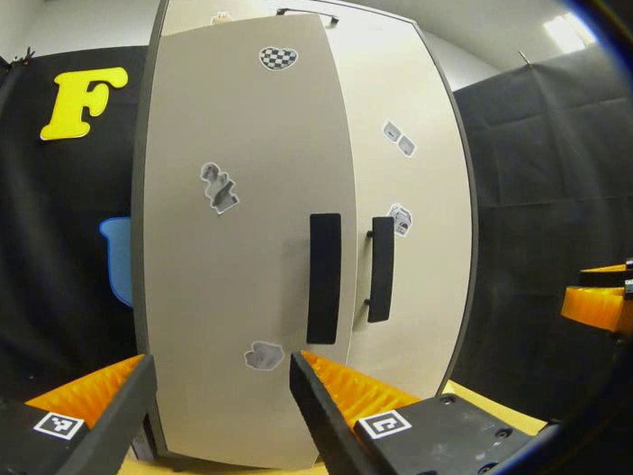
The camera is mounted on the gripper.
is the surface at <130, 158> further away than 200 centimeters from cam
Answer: No.
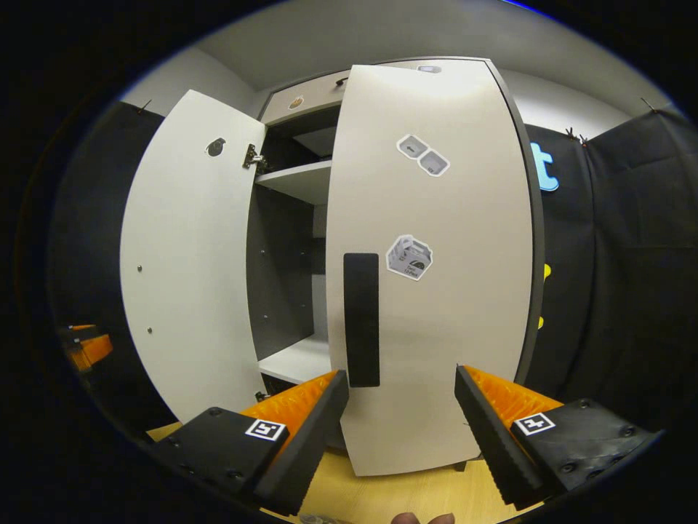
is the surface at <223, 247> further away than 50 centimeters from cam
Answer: No.
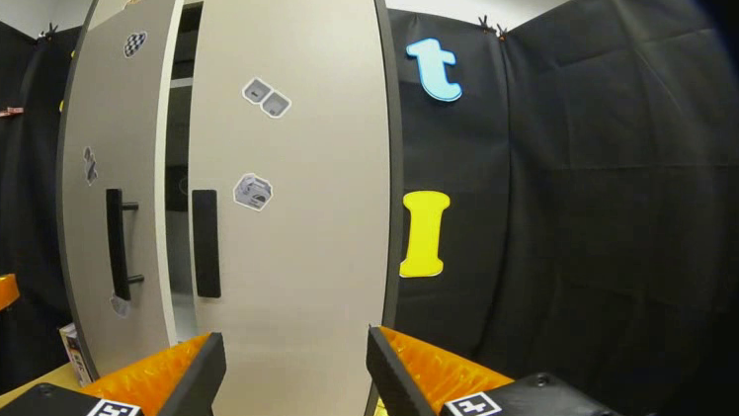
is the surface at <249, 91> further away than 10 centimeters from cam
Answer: Yes.
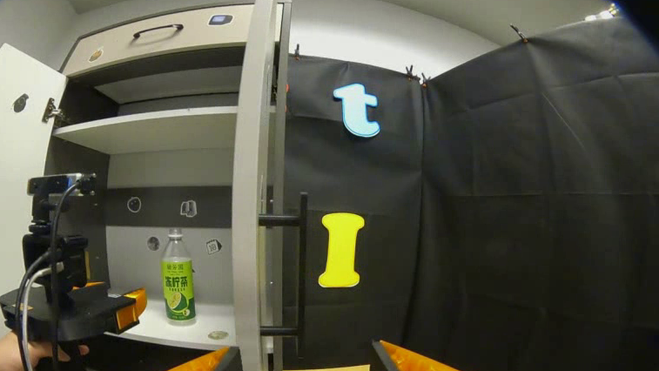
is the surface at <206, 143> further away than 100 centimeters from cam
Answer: No.
